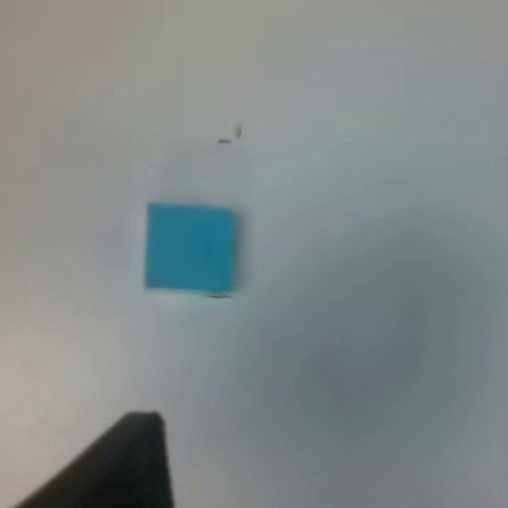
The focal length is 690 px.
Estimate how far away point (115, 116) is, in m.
0.369
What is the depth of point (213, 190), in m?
0.376
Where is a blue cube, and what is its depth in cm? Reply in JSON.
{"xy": [190, 247], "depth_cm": 32.8}
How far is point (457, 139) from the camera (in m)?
0.414
